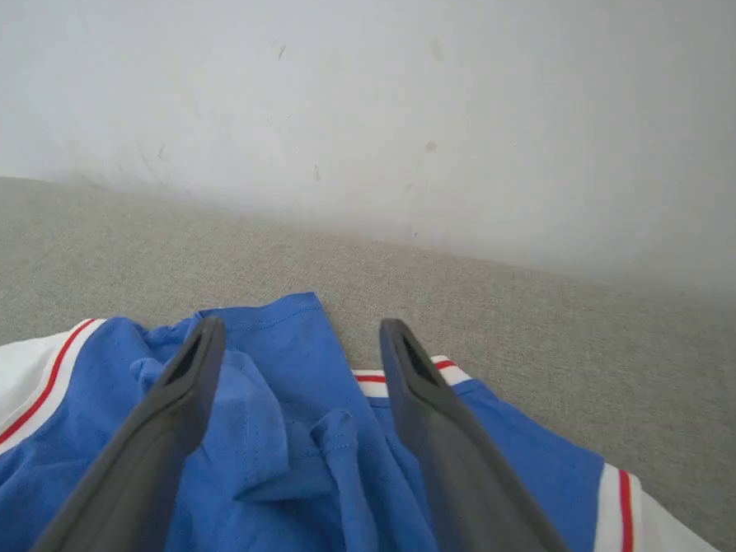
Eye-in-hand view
The distance separating the pale wall at [355, 88] and the garment at [280, 459] is roughly 33.8 centimetres.
The camera is separated from the pale wall at [355, 88] by 38.8 centimetres.
From the surface at [245, 79] to the surface at [300, 278] it is 23.7 centimetres.
From where the picture was taken, the garment at [280, 459] is about 16.6 centimetres away.
In terms of distance to the camera, between the surface at [86, 430] and the surface at [505, 126] the larger belongs to the surface at [505, 126].
Checking the surface at [238, 25] against the surface at [596, 329], the one with less depth is the surface at [596, 329].
